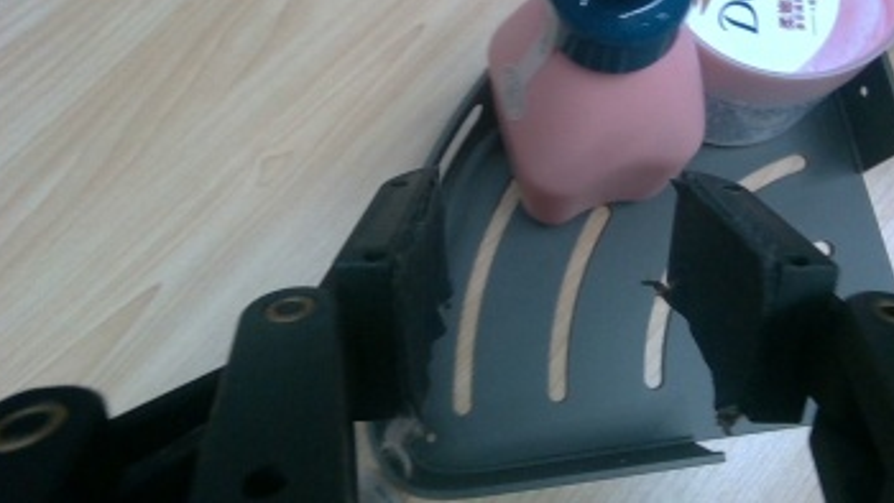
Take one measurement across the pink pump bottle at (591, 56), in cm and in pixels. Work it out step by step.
Actual size ~ 6.6 cm
Edges: (489, 55), (695, 58)
Apparent size = sqrt((695 - 489)**2 + (58 - 55)**2) = 206 px
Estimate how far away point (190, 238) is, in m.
0.256
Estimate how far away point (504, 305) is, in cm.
24.1
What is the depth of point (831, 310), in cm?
7.4
